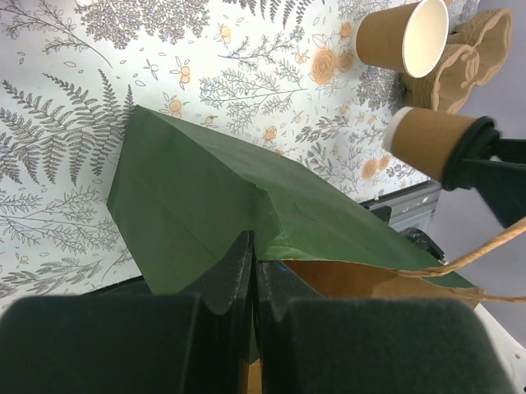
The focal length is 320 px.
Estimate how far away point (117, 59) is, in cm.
29.2
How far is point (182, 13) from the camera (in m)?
0.308
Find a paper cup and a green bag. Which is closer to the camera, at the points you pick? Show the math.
Paper cup: pixel (400, 38), depth ≈ 36.7 cm
Green bag: pixel (192, 186), depth ≈ 20.2 cm
Compare the depths: 20.2 < 36.7
Closer: green bag
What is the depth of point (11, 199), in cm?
28.7
